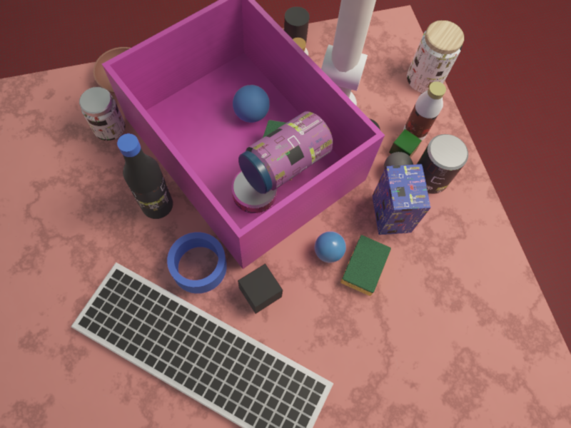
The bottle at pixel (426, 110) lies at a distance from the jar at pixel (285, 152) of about 30 cm.
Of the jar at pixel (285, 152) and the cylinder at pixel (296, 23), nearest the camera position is the jar.
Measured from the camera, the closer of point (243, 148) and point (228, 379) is point (228, 379).
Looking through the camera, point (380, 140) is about 86 cm away.
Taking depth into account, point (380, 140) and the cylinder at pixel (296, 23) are 37 cm apart.
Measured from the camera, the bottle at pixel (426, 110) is 95 cm away.
